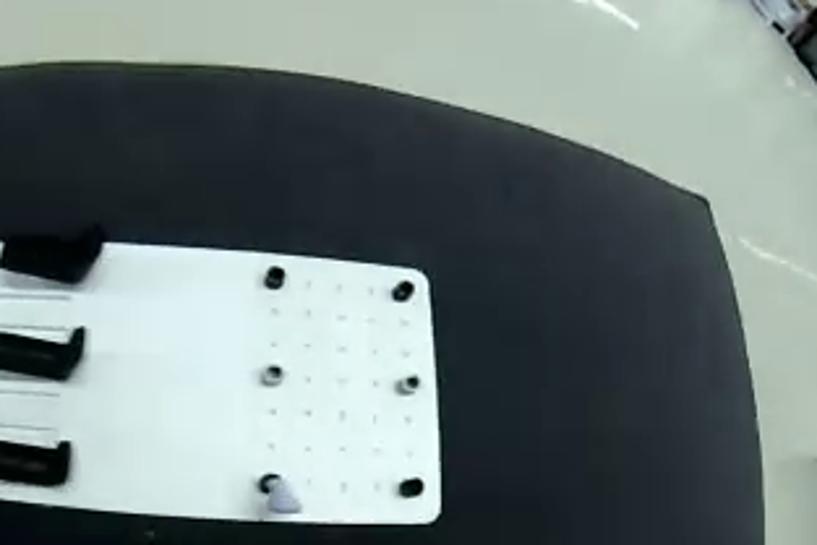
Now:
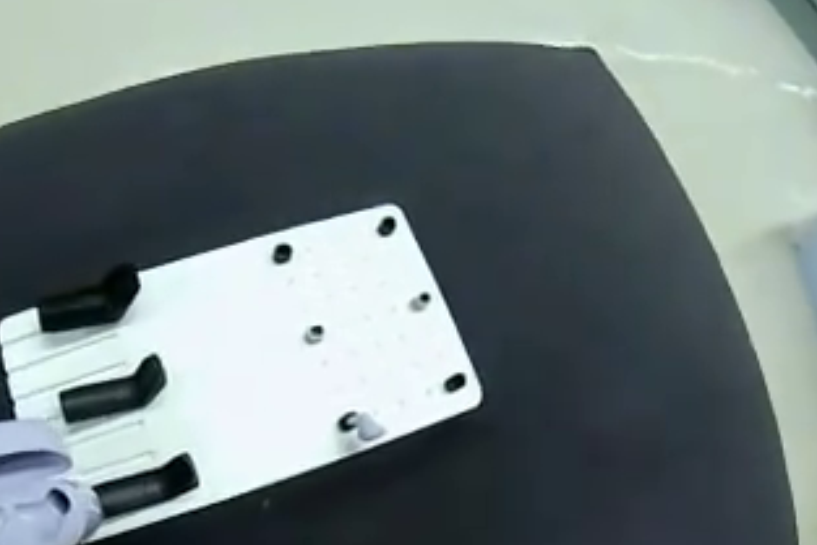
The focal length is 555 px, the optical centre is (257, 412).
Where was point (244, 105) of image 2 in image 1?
[311, 120]
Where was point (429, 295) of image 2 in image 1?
[420, 382]
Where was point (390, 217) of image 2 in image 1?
[410, 283]
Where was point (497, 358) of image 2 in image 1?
[471, 478]
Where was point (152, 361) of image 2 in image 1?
[79, 334]
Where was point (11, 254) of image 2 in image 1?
[17, 183]
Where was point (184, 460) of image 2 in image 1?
[65, 448]
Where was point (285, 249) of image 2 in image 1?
[279, 274]
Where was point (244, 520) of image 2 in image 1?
[116, 540]
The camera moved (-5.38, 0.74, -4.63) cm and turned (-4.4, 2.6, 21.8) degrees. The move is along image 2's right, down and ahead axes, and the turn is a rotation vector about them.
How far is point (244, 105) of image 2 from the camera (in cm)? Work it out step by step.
Match in image 1: (311, 120)
Lens distortion: too large to triangulate
Depth by eye ≈ 39.6 cm
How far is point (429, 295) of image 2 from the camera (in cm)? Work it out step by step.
Match in image 1: (420, 382)
Lens distortion: too large to triangulate
Depth by eye ≈ 36.0 cm
